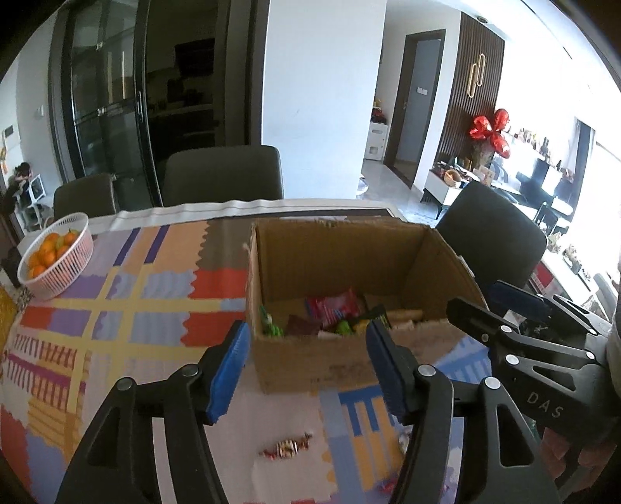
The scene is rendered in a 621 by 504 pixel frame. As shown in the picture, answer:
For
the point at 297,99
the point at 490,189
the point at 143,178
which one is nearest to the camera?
the point at 490,189

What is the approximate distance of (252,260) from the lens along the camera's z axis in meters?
0.215

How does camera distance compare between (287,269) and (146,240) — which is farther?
(146,240)

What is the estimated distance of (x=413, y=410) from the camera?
0.063 meters

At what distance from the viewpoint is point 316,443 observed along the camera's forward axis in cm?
21.7

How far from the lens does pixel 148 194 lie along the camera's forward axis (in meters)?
1.350

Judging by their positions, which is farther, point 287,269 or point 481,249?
point 481,249

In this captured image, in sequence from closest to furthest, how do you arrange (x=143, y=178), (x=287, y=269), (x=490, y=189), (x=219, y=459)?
(x=219, y=459) → (x=287, y=269) → (x=490, y=189) → (x=143, y=178)

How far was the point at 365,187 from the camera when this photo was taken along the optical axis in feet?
6.242

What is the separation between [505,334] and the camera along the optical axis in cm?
8.1

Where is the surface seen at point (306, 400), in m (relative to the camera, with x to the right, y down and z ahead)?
(-0.002, 0.167, 0.257)

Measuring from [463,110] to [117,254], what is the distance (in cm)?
279.6

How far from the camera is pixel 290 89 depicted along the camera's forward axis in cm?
97.7

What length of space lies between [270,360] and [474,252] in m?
0.732

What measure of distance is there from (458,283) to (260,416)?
281mm

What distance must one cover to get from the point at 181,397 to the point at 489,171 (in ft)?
9.570

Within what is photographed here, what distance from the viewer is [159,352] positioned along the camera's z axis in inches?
10.82

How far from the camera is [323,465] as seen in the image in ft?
0.641

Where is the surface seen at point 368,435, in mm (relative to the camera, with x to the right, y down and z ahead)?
(72, 205, 224)

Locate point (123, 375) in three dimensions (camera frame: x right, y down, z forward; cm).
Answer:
(-26.1, 15.8, 23.5)

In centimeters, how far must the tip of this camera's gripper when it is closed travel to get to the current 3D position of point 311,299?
21.6

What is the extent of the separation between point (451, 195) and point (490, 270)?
1.696 metres

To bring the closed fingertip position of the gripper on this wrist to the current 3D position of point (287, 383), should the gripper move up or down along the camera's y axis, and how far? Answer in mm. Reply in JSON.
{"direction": "down", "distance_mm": 91}

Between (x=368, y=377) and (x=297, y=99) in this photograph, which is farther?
(x=297, y=99)

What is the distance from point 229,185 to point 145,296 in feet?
1.403

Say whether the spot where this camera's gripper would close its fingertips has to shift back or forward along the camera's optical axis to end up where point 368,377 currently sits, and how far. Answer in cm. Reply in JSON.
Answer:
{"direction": "forward", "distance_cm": 12.3}

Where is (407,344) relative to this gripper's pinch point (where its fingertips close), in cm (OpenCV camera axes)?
(8.9, 3.7, 6.0)
